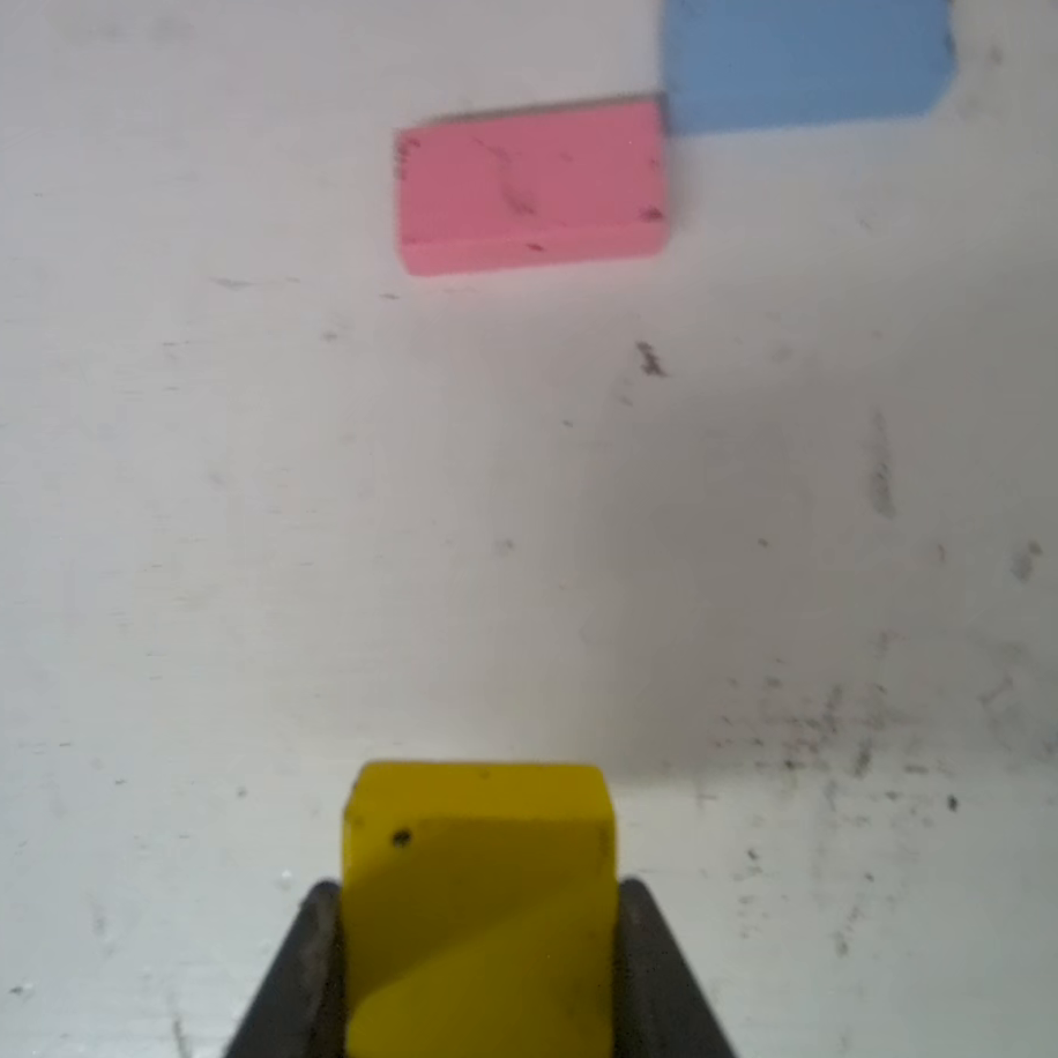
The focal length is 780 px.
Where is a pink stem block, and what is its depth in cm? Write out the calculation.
Position in the image: (535, 186)
Endpoints: (397, 201), (663, 175)
Apparent size = sqrt((663 - 397)^2 + (201 - 175)^2) = 267 px
Real size: about 5.9 cm
Depth = focal length * real size / apparent size = 780 * 5.9 / 267 = 17.2 cm
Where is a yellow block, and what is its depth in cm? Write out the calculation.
Position in the image: (481, 850)
Endpoints: (348, 971), (610, 971)
Apparent size = 610 - 348 = 262 px
Real size: about 2.8 cm
Depth = focal length * real size / apparent size = 780 * 2.8 / 262 = 8.3 cm
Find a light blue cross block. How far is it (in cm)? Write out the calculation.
Position in the image: (797, 46)
Endpoints: (663, 57), (951, 32)
Apparent size = sqrt((951 - 663)^2 + (57 - 32)^2) = 289 px
Real size: about 6.1 cm
Depth = focal length * real size / apparent size = 780 * 6.1 / 289 = 16.5 cm
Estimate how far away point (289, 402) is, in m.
0.19
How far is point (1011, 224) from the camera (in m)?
0.17
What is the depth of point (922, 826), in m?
0.16
